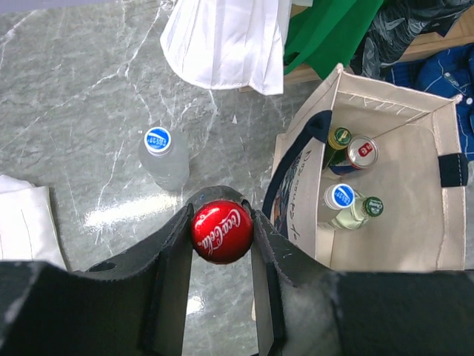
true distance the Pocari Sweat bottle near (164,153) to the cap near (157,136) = 2.1 cm
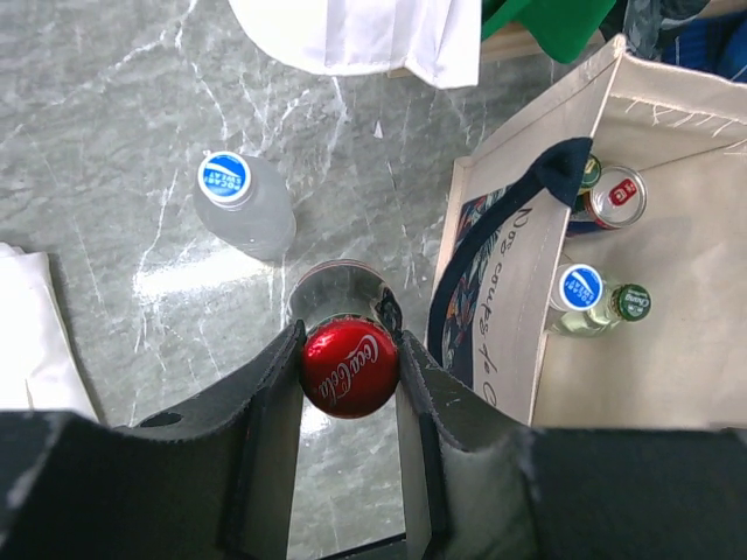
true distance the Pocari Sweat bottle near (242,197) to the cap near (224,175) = 1.6 cm
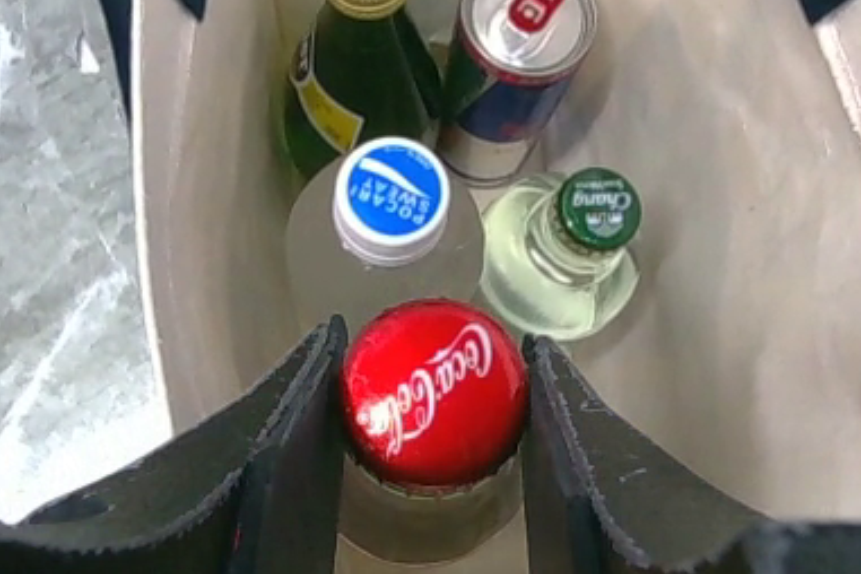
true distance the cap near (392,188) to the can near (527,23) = 13.1 cm
